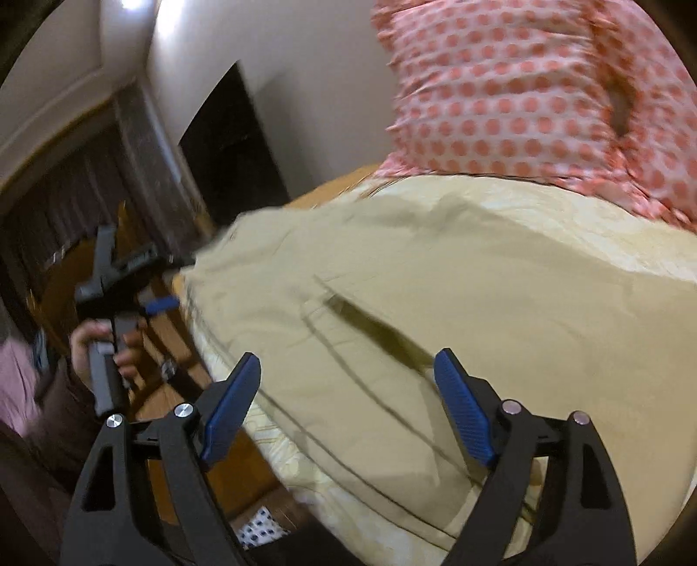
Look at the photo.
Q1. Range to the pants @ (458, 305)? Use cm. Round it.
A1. 17 centimeters

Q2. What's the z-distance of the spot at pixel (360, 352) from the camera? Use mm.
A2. 174 millimeters

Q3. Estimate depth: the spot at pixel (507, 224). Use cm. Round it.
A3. 21 centimeters

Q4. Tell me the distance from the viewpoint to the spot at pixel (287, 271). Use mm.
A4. 285 millimeters

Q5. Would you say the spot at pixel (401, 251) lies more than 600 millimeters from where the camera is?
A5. no

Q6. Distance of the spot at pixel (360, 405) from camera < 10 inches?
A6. yes

